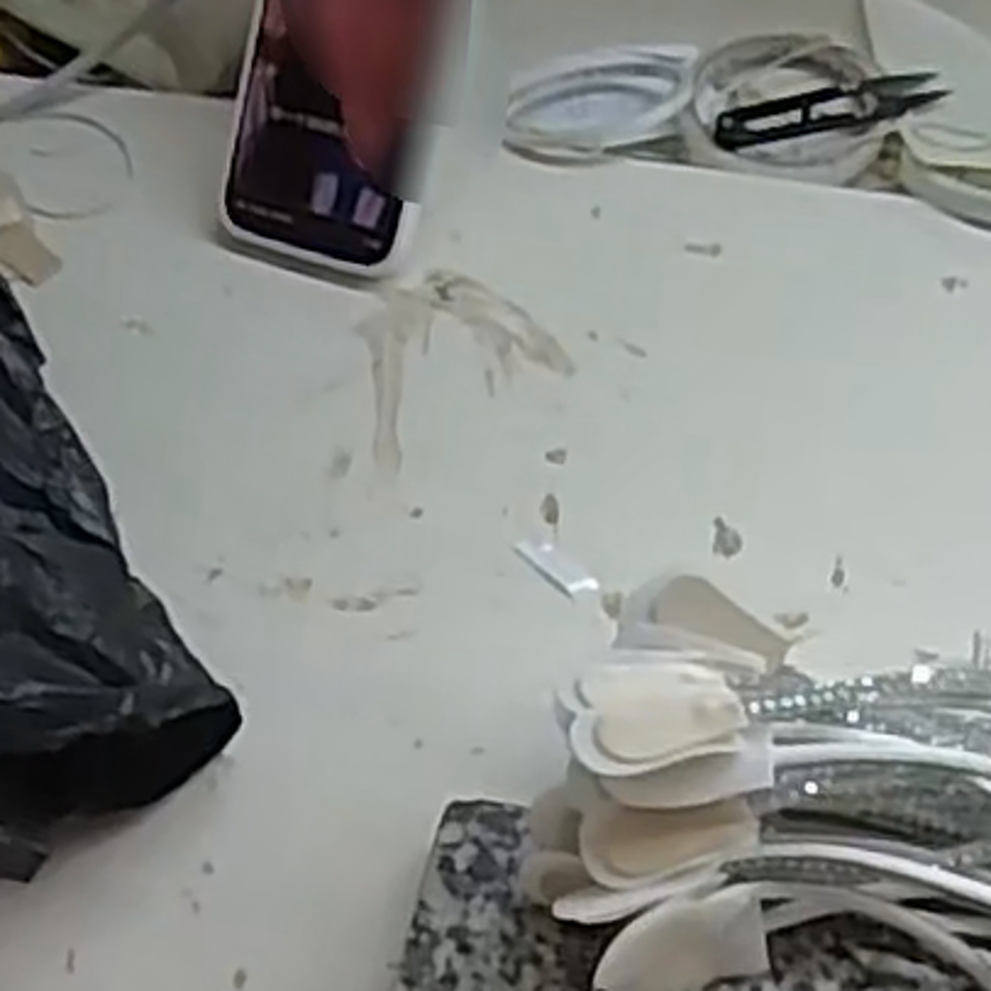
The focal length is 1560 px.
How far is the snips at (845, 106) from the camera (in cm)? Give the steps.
Opposite edges: (711, 135), (950, 90)
True size: about 10.4 cm
Apparent size = sqrt((950 - 711)^2 + (135 - 90)^2) = 243 px
Depth = focal length * true size / apparent size = 1560 * 10.4 / 243 = 66.8 cm
